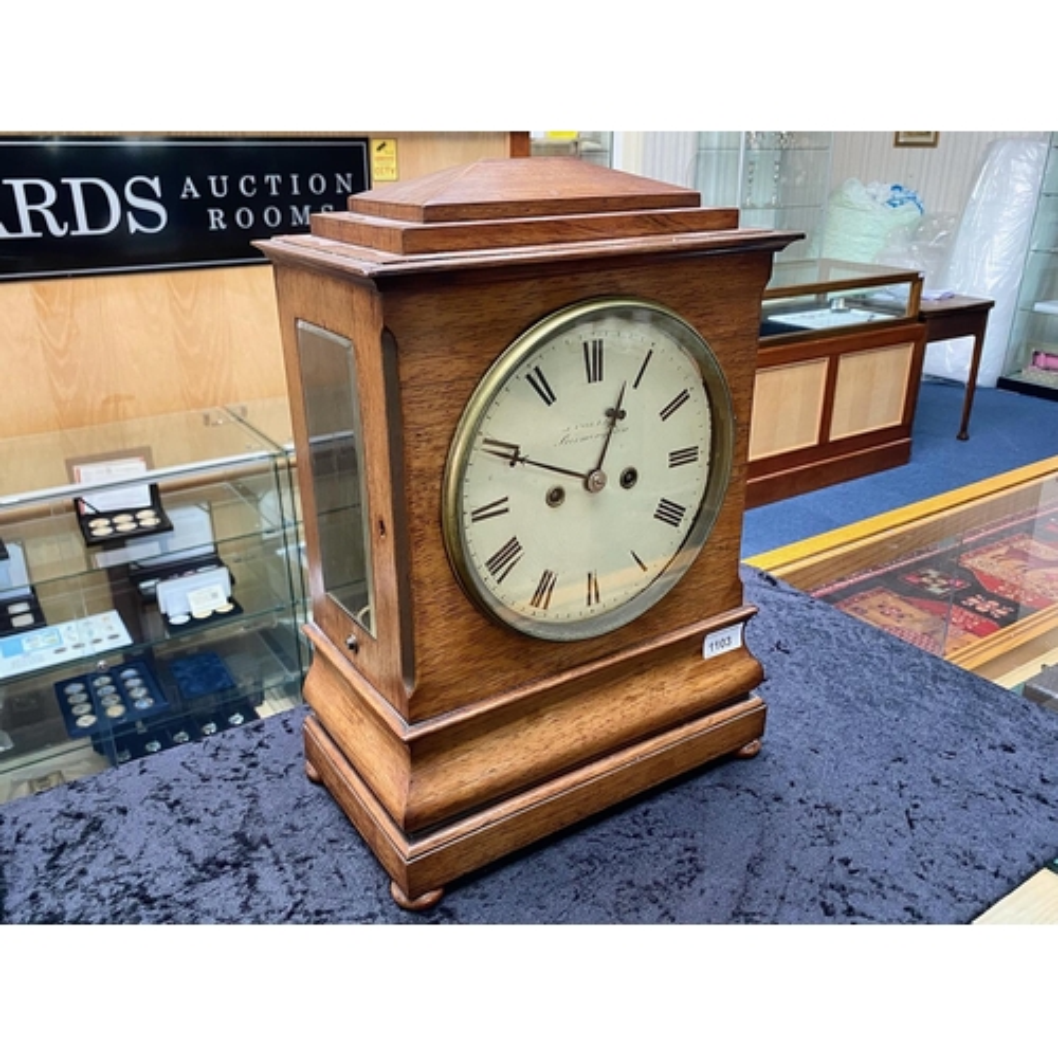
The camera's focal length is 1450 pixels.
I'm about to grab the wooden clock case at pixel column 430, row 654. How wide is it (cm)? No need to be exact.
26 cm
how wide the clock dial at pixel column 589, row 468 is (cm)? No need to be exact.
21 cm
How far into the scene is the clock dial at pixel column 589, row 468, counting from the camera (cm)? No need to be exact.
85 cm
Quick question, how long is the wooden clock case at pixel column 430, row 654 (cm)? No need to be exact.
41 cm
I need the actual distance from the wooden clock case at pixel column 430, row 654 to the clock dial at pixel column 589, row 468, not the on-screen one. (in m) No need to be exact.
0.14 m
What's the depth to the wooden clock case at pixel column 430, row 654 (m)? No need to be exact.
0.83 m
